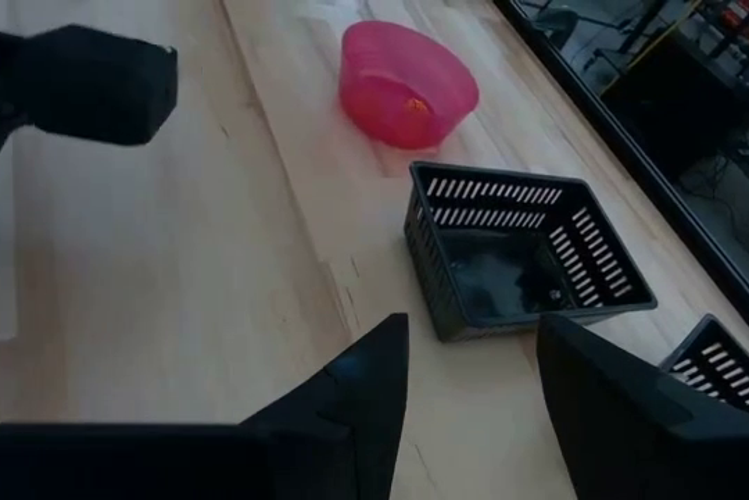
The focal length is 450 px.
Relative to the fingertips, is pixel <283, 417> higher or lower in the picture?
lower

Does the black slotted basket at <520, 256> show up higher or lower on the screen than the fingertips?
higher

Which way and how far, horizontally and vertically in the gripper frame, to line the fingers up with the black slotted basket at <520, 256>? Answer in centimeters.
right 6.0, down 7.0

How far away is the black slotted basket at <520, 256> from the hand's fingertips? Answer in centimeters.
24.6

